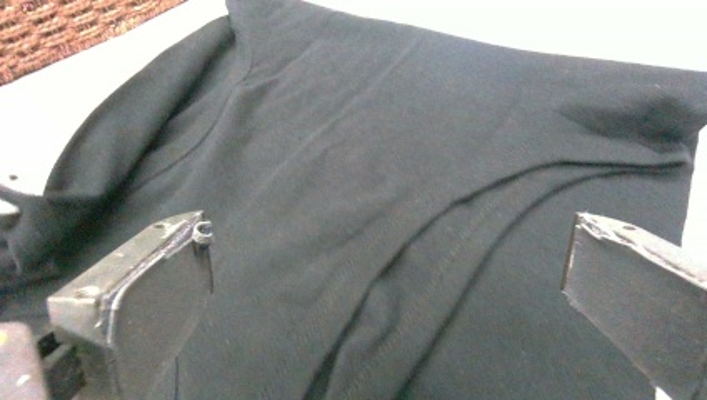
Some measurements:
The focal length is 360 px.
far object the garment at <417, 125> vs point <232, 222>: garment at <417, 125>
3D distance between the garment at <417, 125> and point <232, 222> (meters): 0.126
relative depth point <162, 119> wrt point <222, 174> (meters): 0.041
point <689, 234> vs point <74, 154> farther: point <74, 154>
point <37, 287> observed depth (meters): 0.177
